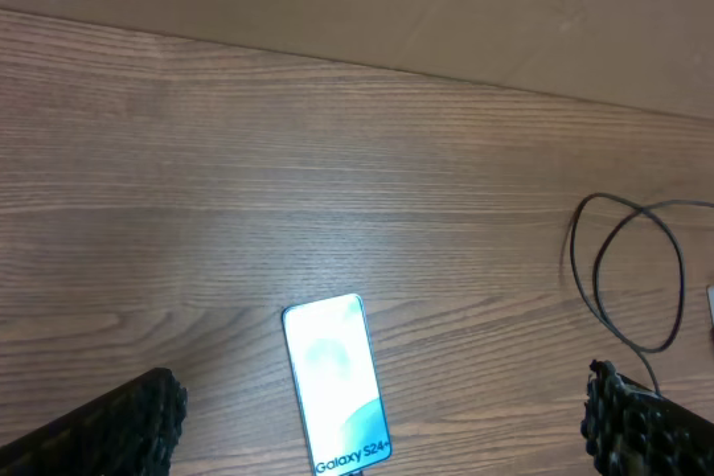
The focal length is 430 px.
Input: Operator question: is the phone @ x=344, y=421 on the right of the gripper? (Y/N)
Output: N
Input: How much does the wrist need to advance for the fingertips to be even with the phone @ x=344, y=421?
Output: 0.209 m
